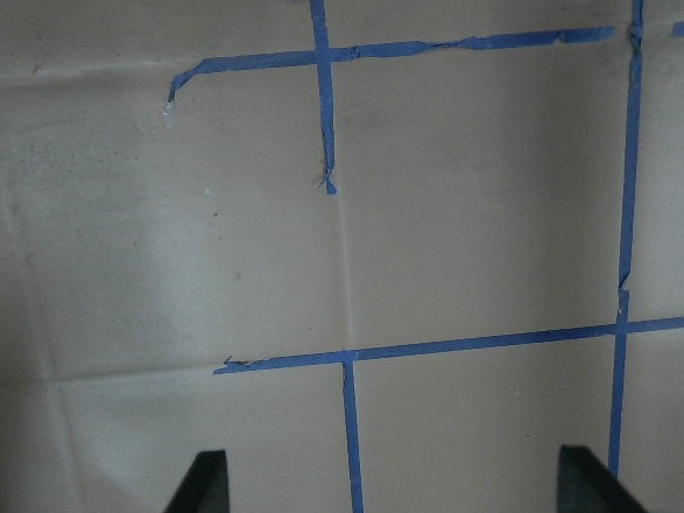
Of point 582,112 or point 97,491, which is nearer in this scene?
point 582,112

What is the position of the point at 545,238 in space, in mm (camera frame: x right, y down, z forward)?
(168, -15, 443)

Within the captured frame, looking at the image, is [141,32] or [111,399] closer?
[141,32]

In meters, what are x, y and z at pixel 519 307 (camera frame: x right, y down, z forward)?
(0.150, 0.043, 0.457)

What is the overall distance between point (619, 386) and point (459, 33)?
1.096ft

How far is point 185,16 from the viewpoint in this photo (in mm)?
392

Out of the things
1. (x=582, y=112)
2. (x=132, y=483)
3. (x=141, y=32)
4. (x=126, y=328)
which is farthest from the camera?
(x=132, y=483)

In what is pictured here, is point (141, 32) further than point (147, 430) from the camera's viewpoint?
No

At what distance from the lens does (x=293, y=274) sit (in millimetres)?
442

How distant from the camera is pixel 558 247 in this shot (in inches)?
17.55

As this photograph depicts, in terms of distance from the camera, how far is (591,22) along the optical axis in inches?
15.92

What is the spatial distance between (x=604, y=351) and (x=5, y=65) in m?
0.528

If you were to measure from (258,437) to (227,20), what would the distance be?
0.340 m

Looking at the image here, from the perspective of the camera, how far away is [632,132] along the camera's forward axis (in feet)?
1.395

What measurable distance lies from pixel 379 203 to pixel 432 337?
0.409 feet

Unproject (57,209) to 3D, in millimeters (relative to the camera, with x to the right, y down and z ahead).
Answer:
(-219, -36, 421)

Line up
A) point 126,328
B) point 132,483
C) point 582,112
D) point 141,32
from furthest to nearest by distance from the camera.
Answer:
point 132,483 → point 126,328 → point 582,112 → point 141,32

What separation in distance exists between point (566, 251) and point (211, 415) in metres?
0.332

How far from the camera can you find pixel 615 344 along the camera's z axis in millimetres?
470

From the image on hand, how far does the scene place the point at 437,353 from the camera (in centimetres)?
46.5

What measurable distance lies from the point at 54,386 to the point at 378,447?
28.3cm

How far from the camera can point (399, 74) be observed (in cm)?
40.8

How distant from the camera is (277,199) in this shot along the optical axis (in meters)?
0.427
